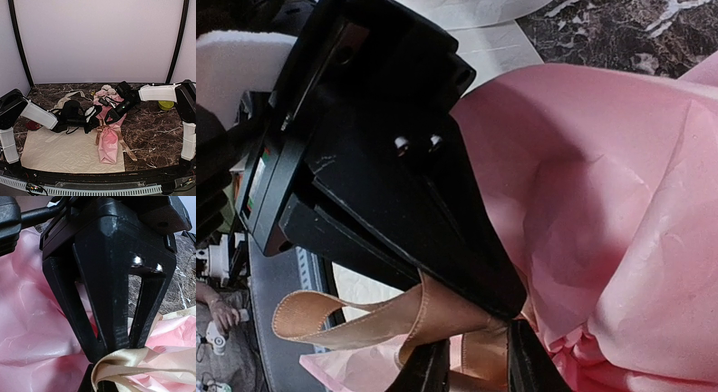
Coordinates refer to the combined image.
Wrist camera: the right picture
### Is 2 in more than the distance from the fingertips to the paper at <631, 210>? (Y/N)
N

